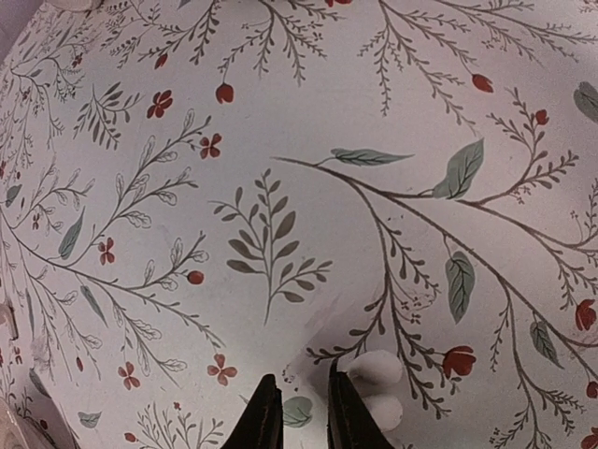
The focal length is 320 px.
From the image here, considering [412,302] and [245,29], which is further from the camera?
[245,29]

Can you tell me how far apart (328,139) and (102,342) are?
0.145 m

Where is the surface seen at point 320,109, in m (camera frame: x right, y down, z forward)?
(0.008, -0.044, 0.120)

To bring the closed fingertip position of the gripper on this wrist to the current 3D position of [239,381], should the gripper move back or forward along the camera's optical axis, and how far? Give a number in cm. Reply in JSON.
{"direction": "forward", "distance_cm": 1.8}

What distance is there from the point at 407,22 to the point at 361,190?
8.1 cm

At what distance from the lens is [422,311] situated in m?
0.099

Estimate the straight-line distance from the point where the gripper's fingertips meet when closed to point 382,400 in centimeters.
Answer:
2.7

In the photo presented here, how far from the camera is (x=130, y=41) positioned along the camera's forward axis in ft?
0.547

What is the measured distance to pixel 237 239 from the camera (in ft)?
0.396

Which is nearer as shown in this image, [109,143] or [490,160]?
[490,160]

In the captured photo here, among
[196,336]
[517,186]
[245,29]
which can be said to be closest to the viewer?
[517,186]

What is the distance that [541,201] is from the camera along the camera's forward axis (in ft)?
0.302

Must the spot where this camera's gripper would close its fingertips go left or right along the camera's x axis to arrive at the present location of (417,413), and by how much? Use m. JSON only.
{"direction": "right", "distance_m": 0.039}

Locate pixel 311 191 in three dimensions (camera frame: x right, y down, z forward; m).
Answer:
(0.004, -0.011, 0.116)

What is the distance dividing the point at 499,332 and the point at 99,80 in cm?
25.2

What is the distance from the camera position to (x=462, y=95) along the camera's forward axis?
10.6 centimetres

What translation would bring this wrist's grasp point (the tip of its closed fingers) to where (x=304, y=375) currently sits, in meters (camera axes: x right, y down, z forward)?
(0.000, 0.002, 0.012)

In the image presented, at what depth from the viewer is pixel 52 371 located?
0.142 metres

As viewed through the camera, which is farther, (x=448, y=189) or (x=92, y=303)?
(x=92, y=303)

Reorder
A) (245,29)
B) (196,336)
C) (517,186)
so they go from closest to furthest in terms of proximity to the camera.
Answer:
(517,186)
(196,336)
(245,29)

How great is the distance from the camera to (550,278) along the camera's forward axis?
87mm

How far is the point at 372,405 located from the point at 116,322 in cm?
12.0

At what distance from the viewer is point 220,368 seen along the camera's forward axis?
11.4cm

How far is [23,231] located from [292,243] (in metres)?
0.204

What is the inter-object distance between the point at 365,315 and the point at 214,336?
5.9 cm

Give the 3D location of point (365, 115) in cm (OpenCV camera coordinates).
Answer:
(2.5, -4.1, 11.5)

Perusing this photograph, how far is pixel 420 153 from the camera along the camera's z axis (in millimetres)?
107
